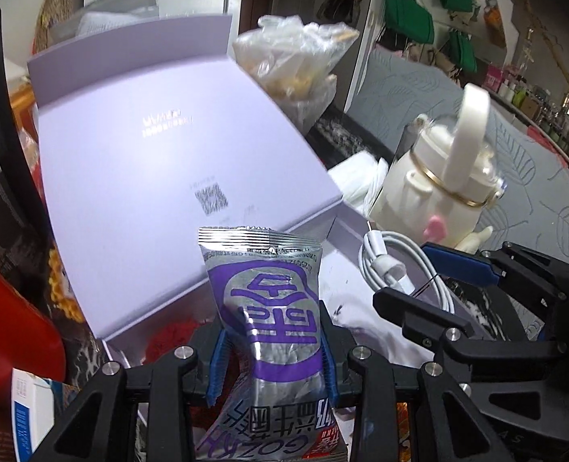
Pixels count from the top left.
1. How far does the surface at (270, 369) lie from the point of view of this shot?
3 in
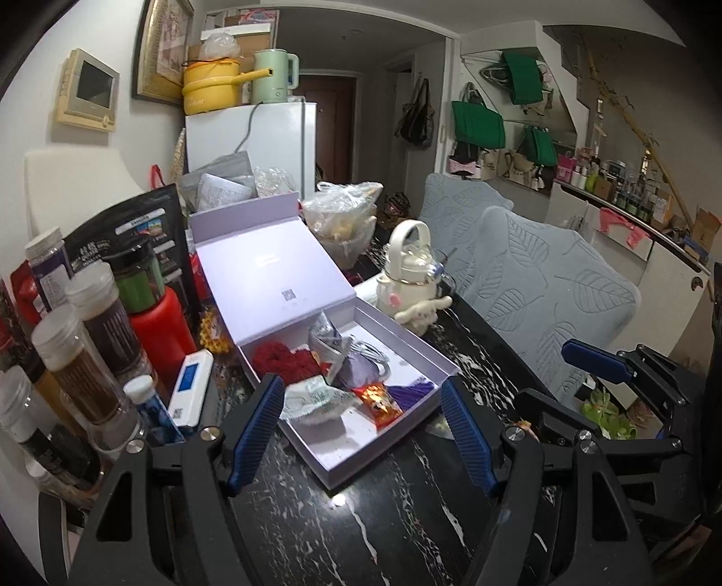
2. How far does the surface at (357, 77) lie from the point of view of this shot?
111 in
